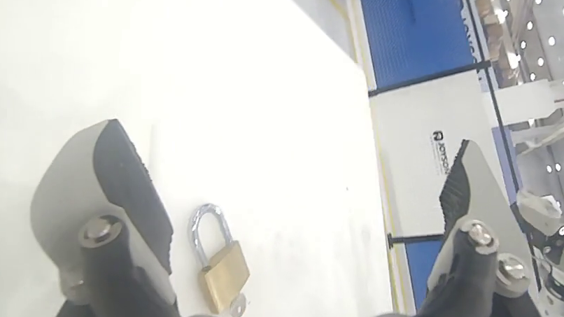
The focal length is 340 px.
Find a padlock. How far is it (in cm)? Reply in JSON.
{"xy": [225, 272], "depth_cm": 26.7}
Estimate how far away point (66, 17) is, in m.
0.193
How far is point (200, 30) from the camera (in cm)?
30.0
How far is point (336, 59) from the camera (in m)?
0.644
